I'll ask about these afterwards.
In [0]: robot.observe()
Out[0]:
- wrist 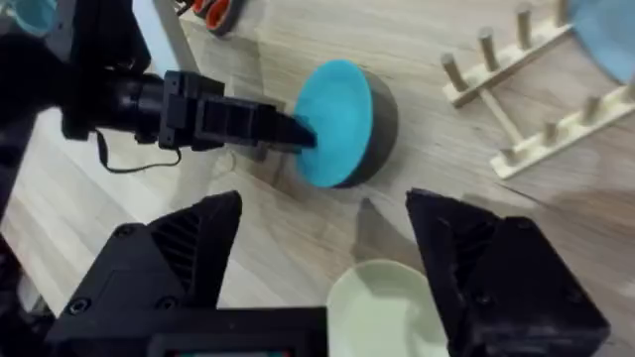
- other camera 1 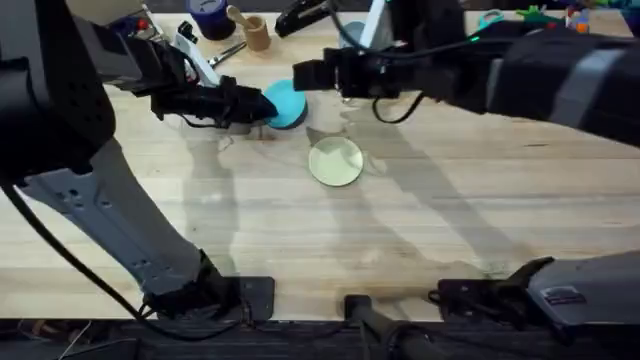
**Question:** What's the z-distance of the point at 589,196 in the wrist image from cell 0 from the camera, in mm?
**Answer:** 242 mm.

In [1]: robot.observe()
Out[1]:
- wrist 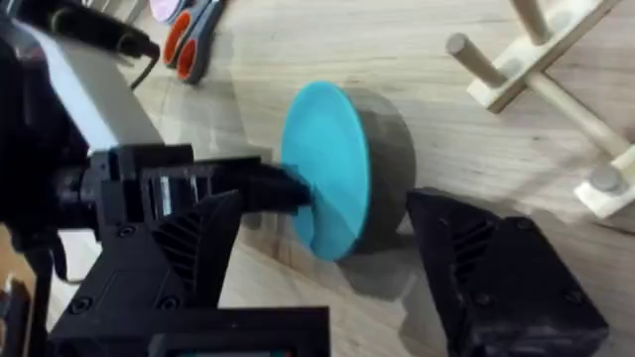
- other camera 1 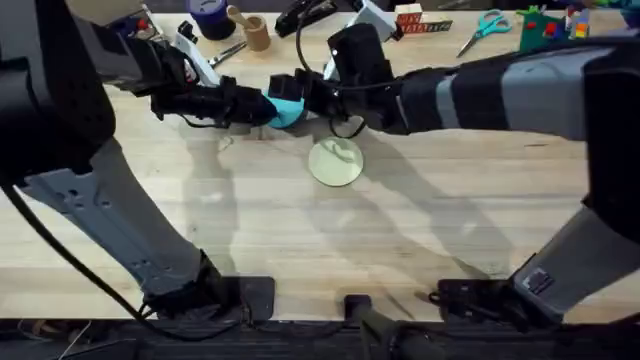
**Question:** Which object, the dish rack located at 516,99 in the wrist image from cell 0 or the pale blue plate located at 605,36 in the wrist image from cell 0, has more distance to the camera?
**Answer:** The dish rack.

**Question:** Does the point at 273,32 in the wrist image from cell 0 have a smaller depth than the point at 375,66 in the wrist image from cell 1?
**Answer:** No.

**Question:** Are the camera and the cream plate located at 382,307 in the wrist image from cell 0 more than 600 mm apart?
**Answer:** No.

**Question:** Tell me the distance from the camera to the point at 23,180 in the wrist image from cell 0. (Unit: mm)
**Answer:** 691 mm.

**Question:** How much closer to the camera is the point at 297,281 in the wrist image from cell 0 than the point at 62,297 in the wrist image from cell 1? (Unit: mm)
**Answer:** 295 mm.

